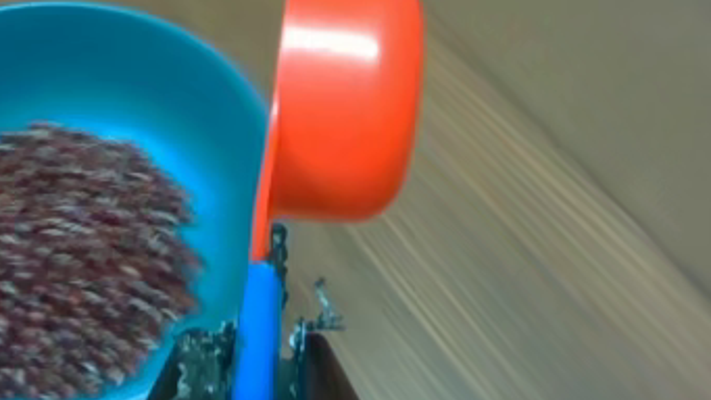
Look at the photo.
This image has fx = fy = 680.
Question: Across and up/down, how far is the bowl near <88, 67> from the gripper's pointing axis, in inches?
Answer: 3.4 to the left; 1.3 down

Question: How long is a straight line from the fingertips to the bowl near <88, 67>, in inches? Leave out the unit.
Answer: 9.1

